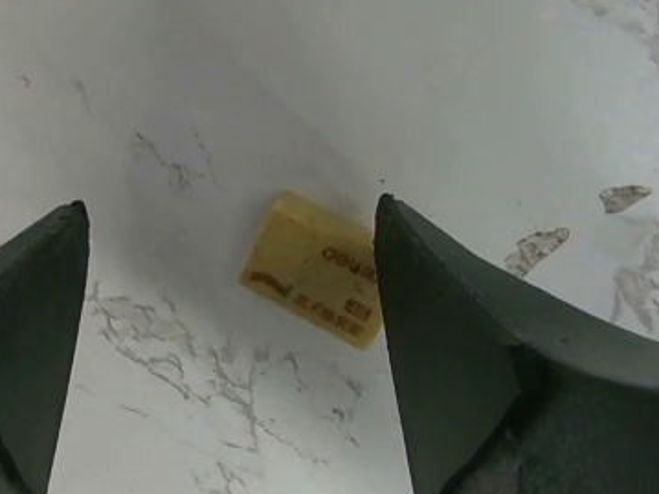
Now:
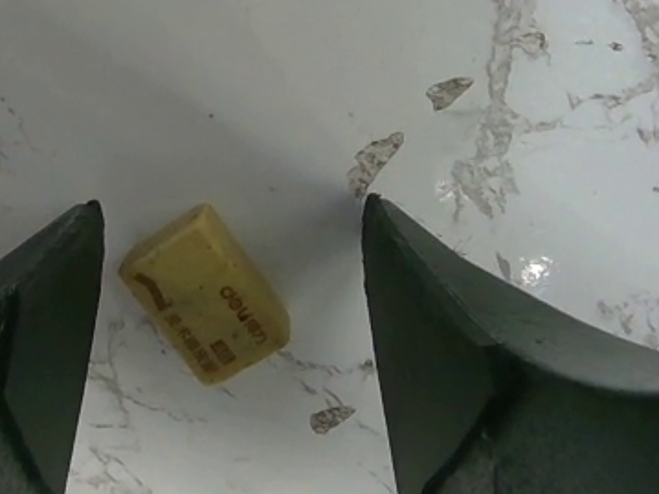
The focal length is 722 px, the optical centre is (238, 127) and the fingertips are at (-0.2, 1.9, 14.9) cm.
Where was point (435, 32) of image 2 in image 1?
[619, 138]
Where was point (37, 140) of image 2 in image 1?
[220, 176]
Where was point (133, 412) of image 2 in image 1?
[262, 439]
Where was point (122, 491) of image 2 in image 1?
out of view
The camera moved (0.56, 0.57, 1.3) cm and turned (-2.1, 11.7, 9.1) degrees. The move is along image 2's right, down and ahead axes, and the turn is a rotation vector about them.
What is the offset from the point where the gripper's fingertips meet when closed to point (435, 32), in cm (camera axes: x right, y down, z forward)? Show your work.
Same point in image 1: (619, 138)
Lens distortion: small
Corrected for the turn = (619, 138) rotated by (2.1, -11.7, -9.1) degrees = (443, 67)
Disparity in y = 67 - 32 = 35 px
Pixels from centre = 67 - 127 = -60 px
Depth = (focal length * move down - pixels from centre * move ahead) / disparity = (722 * 0.57 - (-60) * 1.3) / 35 = (411.54 - (-78)) / 35 = 489.54 / 35 = 14.0 cm
Right of the camera = (x - centre x) * depth / focal length = (435 - 238) * 14.0 / 722 = 3.8 cm
Down from the camera = (y - centre y) * depth / focal length = (32 - 127) * 14.0 / 722 = -1.8 cm
From the fingertips = (right, down, depth) - fingertips = (3.8, -1.8, 14.0) - (-0.2, 1.9, 14.9) = (4.0, -3.7, -0.9) cm
Between the fingers? no
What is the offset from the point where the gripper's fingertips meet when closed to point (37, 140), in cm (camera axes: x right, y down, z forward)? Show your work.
Same point in image 1: (220, 176)
Lens distortion: small
Corrected for the turn = (220, 176) rotated by (2.1, -11.7, -9.1) degrees = (77, 165)
Disparity in x = 77 - 37 = 40 px
Pixels from centre = 77 - 238 = -161 px
Depth = (focal length * move right - pixels from centre * move ahead) / disparity = (722 * 0.56 - (-161) * 1.3) / 40 = (404.32 - (-209.3)) / 40 = 613.62 / 40 = 15.3 cm
Right of the camera = (x - centre x) * depth / focal length = (37 - 238) * 15.3 / 722 = -4.3 cm
Down from the camera = (y - centre y) * depth / focal length = (140 - 127) * 15.3 / 722 = 0.3 cm
From the fingertips = (right, down, depth) - fingertips = (-4.3, 0.3, 15.3) - (-0.2, 1.9, 14.9) = (-4.1, -1.6, 0.4) cm
Between the fingers? maybe
